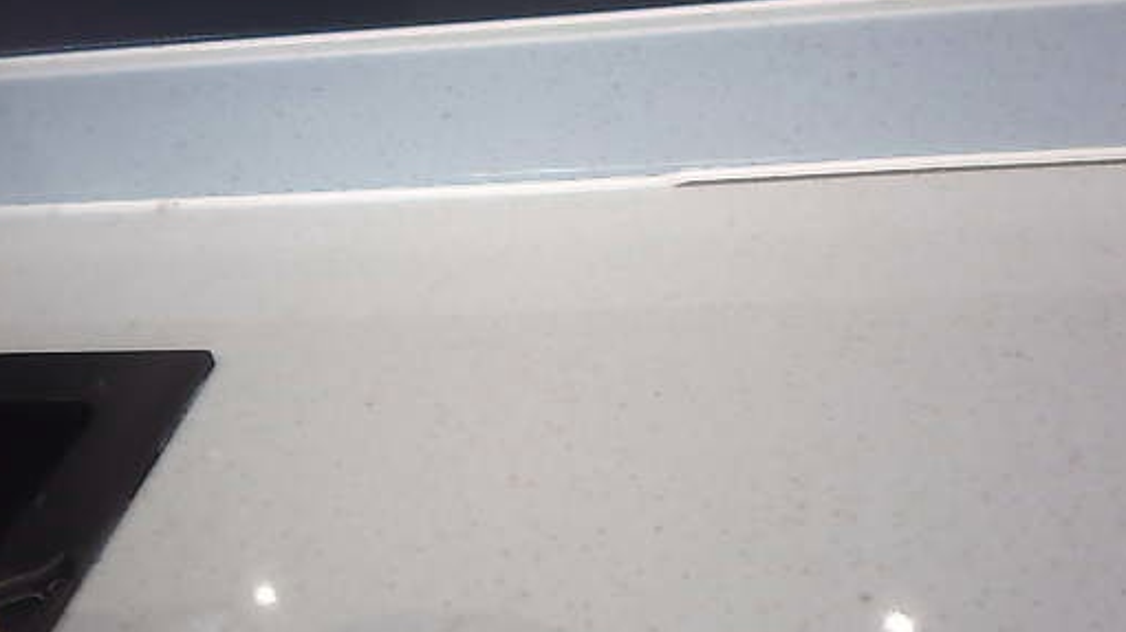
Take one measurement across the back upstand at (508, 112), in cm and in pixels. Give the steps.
Actual size: about 5.2 cm
Edge pixels: (504, 28), (513, 182)
Apparent size = sqrt((513 - 504)^2 + (182 - 28)^2) = 154 px
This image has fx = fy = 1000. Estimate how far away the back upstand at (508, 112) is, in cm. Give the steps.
Depth = focal length * actual size / apparent size = 1000 * 5.2 / 154 = 33.8 cm
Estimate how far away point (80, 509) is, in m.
0.247
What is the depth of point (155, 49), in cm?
36.3
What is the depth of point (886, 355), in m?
0.266
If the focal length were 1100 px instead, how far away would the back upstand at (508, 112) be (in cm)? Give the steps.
Depth = focal length * actual size / apparent size = 1100 * 5.2 / 154 = 37.1 cm
